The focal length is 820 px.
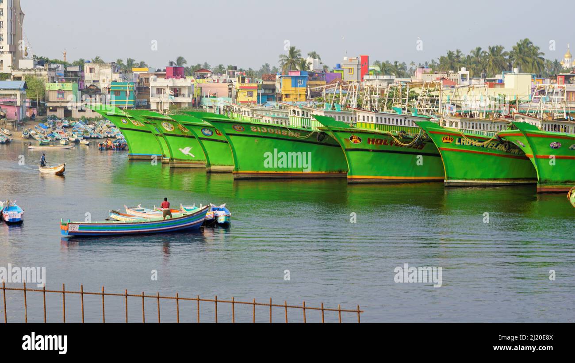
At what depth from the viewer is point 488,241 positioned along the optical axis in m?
36.8

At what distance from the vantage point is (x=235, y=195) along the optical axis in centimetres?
5175

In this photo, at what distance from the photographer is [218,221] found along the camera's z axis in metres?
40.2

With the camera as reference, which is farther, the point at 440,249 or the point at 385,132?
the point at 385,132

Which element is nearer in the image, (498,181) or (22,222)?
(22,222)

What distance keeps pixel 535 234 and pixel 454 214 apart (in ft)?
19.9

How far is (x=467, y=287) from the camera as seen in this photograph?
29.1 metres

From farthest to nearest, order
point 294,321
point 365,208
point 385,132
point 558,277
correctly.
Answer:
1. point 385,132
2. point 365,208
3. point 558,277
4. point 294,321

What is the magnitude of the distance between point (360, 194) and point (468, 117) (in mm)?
9905

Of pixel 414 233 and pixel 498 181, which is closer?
pixel 414 233

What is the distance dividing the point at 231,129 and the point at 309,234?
22.2 metres

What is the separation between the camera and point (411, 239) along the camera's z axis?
37.3 meters

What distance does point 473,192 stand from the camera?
172ft

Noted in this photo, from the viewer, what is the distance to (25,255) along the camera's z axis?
111ft

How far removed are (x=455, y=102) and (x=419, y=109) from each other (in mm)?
5698

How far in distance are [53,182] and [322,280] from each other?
34.0m

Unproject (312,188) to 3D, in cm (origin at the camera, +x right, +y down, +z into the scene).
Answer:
(164, 47, 5497)

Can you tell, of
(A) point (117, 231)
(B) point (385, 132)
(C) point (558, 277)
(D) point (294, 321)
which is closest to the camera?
(D) point (294, 321)

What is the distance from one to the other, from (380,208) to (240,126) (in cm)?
1640

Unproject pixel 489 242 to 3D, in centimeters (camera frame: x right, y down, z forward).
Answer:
(897, 273, 3641)

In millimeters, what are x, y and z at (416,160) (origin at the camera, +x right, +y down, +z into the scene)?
(9067, -1457, 57531)

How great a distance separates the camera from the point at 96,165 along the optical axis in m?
73.1

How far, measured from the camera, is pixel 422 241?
36.8 m
